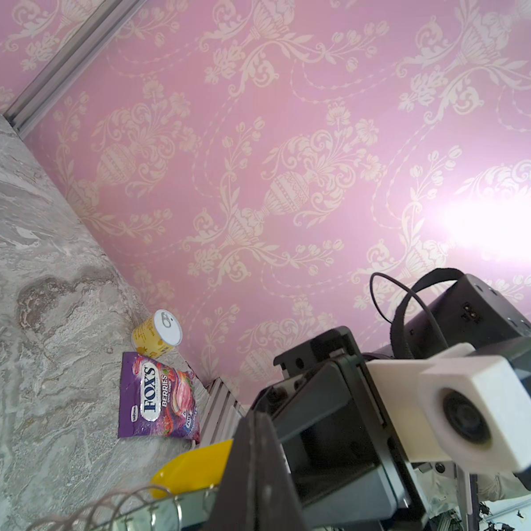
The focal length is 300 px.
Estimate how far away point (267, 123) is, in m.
0.620
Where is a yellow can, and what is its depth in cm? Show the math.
Position in the image: (158, 334)
Edges: (145, 320), (170, 350)
Apparent size = sqrt((170 - 145)^2 + (350 - 320)^2) = 39 px
Real size: about 7.1 cm
Distance from the camera = focal length * real size / apparent size = 300 * 7.1 / 39 = 54.6 cm
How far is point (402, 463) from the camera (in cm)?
16.2
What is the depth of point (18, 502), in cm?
31.5
